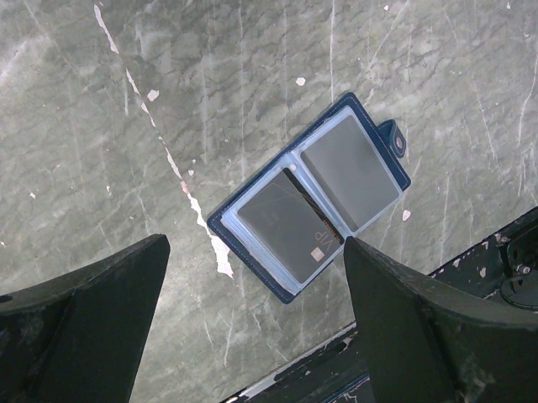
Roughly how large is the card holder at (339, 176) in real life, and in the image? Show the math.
Real size ≈ 16.9 cm
Edge pixels: (245, 263), (394, 122)
Size in the image = √((394 - 245)² + (263 - 122)²) = 205 px
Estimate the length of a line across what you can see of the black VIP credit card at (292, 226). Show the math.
Real size ≈ 5.2 cm
Edge pixels: (269, 248), (316, 205)
Size in the image = √((316 - 269)² + (248 - 205)²) = 64 px
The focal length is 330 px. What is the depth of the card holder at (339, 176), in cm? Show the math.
Depth = focal length · real size / size in the image = 330 · 16.9 / 205 = 27.2 cm
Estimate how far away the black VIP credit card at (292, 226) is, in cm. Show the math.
Depth = focal length · real size / size in the image = 330 · 5.2 / 64 = 26.8 cm
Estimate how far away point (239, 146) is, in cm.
25.5
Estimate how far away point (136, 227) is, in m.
0.243
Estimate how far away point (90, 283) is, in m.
0.091
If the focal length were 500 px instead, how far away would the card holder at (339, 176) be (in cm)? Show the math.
Depth = focal length · real size / size in the image = 500 · 16.9 / 205 = 41.2 cm
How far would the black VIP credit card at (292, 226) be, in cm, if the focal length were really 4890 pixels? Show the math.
Depth = focal length · real size / size in the image = 4890 · 5.2 / 64 = 397.3 cm
